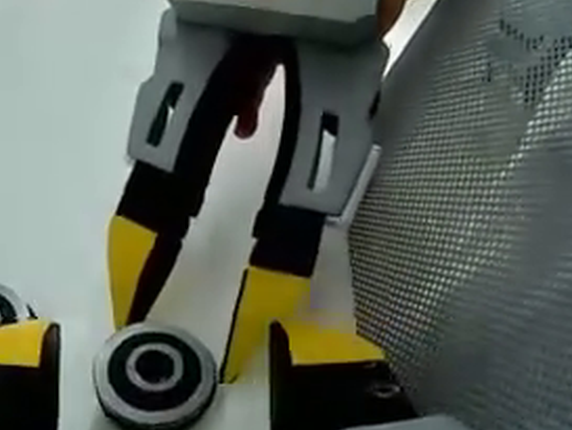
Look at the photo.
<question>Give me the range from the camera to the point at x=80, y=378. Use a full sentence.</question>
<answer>From the lens, the point at x=80, y=378 is about 15 centimeters away.</answer>
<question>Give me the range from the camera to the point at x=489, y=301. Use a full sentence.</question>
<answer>From the lens, the point at x=489, y=301 is about 17 centimeters away.</answer>
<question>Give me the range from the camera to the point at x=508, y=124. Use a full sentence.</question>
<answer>From the lens, the point at x=508, y=124 is about 19 centimeters away.</answer>
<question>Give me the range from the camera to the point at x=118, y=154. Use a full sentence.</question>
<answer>From the lens, the point at x=118, y=154 is about 24 centimeters away.</answer>
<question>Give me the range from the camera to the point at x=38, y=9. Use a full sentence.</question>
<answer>From the lens, the point at x=38, y=9 is about 39 centimeters away.</answer>
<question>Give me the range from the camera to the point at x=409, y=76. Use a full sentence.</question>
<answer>From the lens, the point at x=409, y=76 is about 26 centimeters away.</answer>
